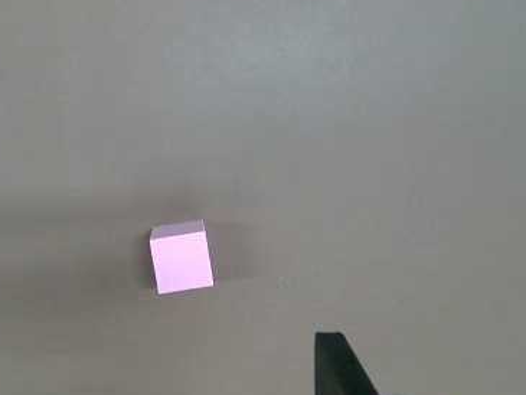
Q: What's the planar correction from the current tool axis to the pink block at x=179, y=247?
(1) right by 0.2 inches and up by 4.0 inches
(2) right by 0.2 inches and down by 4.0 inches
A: (2) right by 0.2 inches and down by 4.0 inches
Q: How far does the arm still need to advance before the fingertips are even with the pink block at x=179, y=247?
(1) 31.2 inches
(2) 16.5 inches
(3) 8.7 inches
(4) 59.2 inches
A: (2) 16.5 inches
